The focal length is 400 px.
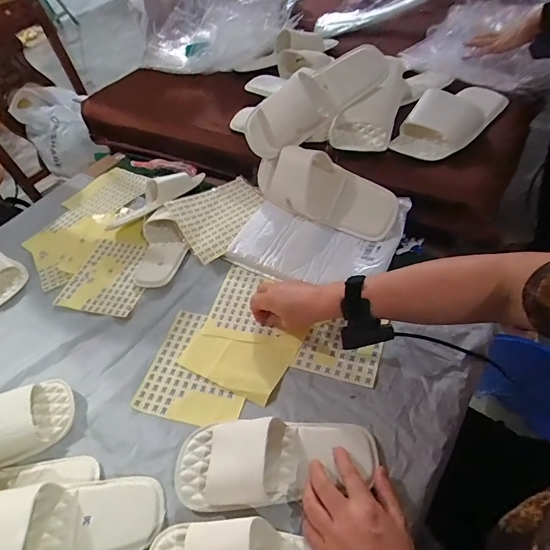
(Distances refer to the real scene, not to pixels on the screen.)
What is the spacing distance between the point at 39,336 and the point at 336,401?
19.85 inches

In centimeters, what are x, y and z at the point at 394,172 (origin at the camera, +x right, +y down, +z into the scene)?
(19.7, -17.0, 65.4)

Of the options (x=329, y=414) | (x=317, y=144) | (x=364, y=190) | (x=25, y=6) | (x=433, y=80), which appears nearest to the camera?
(x=329, y=414)

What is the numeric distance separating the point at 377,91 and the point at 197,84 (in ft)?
1.612

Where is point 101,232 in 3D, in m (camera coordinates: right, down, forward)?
(-0.363, -0.089, 0.827)

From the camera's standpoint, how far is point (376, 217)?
2.171 ft

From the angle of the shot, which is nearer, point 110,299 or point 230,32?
point 110,299

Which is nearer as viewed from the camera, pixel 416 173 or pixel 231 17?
pixel 416 173

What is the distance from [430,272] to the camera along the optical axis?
18.48 inches

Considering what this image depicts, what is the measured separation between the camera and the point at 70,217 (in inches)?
34.50

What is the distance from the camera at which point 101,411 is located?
56.2cm

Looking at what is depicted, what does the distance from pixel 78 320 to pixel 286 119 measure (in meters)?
0.498

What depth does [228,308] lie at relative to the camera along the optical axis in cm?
65.0

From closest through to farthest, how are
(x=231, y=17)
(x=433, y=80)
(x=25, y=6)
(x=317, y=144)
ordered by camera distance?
1. (x=317, y=144)
2. (x=433, y=80)
3. (x=231, y=17)
4. (x=25, y=6)

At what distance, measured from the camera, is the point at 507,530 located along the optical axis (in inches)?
17.73

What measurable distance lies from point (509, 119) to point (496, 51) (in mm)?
228

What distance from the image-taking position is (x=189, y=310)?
2.159ft

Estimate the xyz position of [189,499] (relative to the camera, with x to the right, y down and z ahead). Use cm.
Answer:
(-9.9, 26.0, 45.9)

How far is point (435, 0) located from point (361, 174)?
0.728m

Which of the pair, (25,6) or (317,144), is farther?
(25,6)

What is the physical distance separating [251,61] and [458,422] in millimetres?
981

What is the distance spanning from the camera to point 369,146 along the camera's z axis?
27.00 inches

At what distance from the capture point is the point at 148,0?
1190mm
